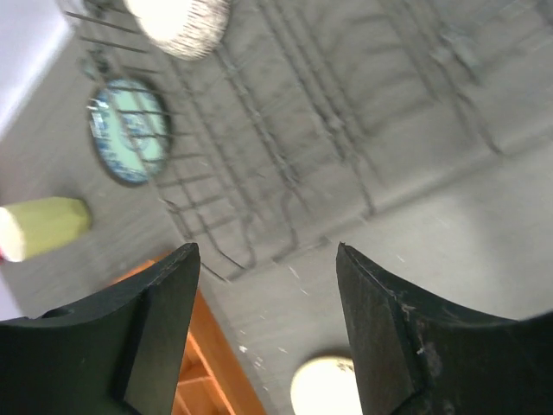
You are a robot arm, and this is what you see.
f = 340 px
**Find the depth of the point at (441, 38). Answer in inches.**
About 11.0 inches

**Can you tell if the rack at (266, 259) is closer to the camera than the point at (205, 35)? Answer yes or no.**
No

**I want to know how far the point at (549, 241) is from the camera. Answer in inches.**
About 11.1 inches

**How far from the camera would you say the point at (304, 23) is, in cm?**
About 32.7 centimetres

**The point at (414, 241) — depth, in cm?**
About 33.2 centimetres

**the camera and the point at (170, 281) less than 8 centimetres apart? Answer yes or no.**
No

